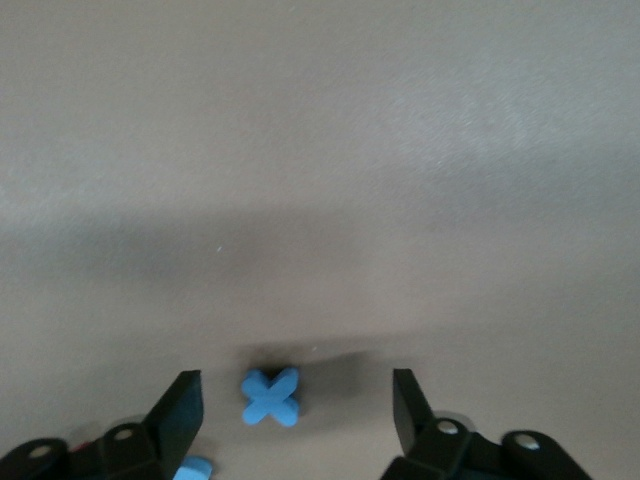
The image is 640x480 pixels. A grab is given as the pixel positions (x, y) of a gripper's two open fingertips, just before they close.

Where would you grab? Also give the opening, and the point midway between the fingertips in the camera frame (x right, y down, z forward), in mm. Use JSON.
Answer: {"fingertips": [[222, 394], [321, 395]], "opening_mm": 45, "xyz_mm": [-23, 70, 175]}

